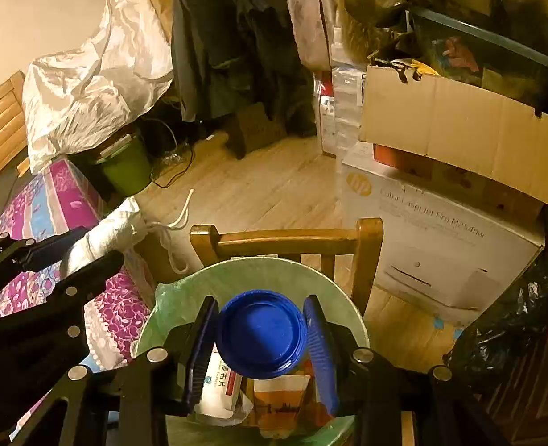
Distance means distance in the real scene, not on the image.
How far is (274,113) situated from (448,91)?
109.3 cm

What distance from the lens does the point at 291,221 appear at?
110.9 cm

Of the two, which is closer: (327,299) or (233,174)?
(327,299)

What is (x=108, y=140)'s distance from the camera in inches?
45.64

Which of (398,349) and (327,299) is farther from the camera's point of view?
(398,349)

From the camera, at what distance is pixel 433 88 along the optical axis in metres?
0.330

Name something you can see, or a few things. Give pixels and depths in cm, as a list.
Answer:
- blue lid (261, 332): 11.0 cm

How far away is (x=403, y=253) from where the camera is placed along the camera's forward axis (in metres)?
0.639

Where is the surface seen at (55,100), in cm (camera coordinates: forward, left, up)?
(98.6, 112.7, 65.9)

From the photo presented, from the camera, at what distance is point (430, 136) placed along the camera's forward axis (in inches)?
14.06

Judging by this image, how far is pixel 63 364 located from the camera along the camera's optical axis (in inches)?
3.26

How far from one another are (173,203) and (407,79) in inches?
47.03

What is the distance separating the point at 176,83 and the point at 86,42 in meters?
0.996

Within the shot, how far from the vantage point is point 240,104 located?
113.6 centimetres

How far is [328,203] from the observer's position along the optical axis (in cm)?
114.1

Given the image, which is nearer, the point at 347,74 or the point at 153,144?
the point at 347,74

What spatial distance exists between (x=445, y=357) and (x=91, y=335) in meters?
0.840

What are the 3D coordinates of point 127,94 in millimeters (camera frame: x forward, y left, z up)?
(1104, 712, 640)
